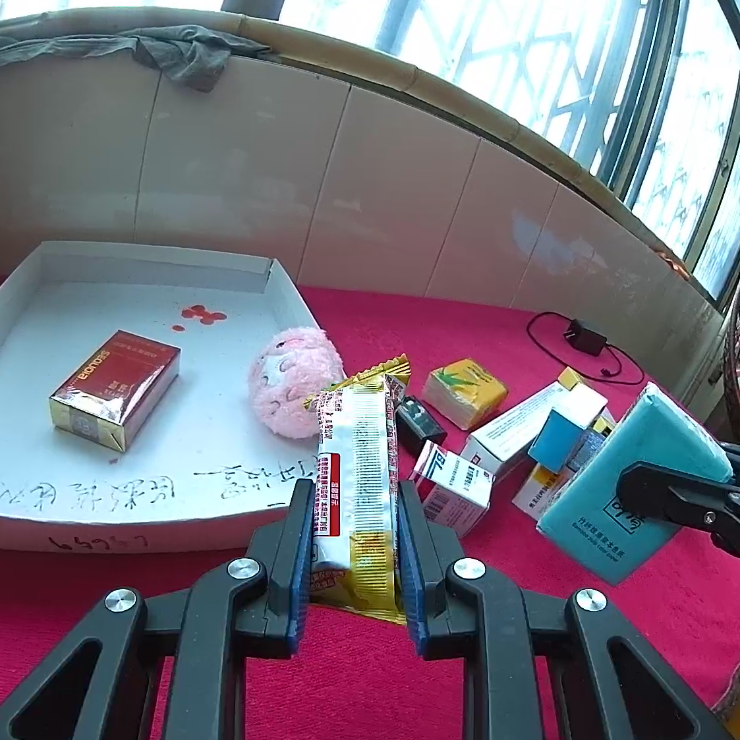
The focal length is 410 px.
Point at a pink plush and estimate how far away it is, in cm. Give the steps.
Pixel: (300, 363)
Opposite edges: (269, 428), (319, 329)
Apparent size = sqrt((319 - 269)^2 + (428 - 329)^2) = 111 px
Real size ≈ 7.0 cm
Depth = focal length * real size / apparent size = 410 * 7.0 / 111 = 25.9 cm
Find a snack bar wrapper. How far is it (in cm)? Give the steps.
Pixel: (355, 506)
Opposite edges: (316, 487), (397, 489)
Apparent size = sqrt((397 - 316)^2 + (489 - 487)^2) = 81 px
Real size ≈ 2.2 cm
Depth = focal length * real size / apparent size = 410 * 2.2 / 81 = 11.1 cm
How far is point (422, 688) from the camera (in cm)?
14.9
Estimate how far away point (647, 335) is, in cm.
107.0
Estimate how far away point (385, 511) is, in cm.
10.3
